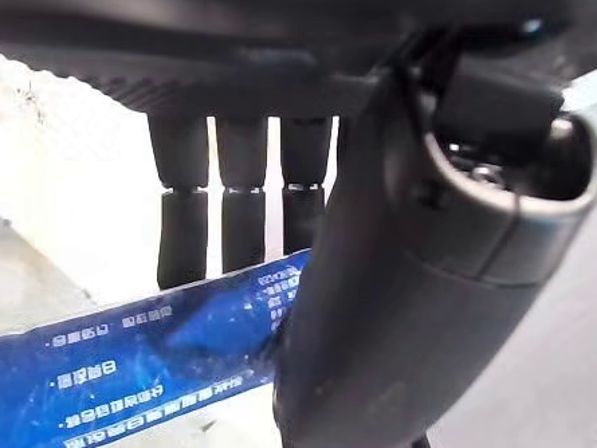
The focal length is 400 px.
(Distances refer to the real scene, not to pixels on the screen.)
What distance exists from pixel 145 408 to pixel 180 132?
0.264 feet

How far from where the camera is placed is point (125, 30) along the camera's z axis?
0.05 m

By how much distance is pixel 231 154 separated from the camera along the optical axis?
0.14 m

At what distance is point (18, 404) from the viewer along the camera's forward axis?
0.09 meters

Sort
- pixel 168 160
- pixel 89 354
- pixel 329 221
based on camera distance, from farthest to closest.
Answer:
pixel 168 160, pixel 89 354, pixel 329 221

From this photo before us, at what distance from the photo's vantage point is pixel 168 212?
0.14 meters

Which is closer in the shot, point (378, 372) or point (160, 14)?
point (160, 14)

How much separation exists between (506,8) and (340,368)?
0.06 meters

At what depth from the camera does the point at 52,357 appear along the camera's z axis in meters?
0.09

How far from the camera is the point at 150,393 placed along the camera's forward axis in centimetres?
10.0

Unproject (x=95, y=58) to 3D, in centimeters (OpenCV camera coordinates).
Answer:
(-2.6, -2.1, 5.2)

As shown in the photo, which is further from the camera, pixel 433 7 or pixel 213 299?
pixel 213 299

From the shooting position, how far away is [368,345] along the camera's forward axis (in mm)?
63

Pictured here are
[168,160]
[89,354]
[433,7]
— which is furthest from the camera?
[168,160]

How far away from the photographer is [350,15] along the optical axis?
0.04m

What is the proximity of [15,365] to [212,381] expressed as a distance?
46 millimetres

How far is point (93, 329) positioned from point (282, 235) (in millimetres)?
67

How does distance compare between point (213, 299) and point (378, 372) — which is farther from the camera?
point (213, 299)

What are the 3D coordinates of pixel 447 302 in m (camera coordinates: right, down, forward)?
(0.020, 0.011, 0.055)

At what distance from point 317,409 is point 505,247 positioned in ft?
0.17

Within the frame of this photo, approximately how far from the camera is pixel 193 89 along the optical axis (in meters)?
0.06

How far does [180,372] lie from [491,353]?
7.6 centimetres

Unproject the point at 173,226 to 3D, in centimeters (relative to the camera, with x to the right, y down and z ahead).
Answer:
(-4.3, 0.1, 13.7)
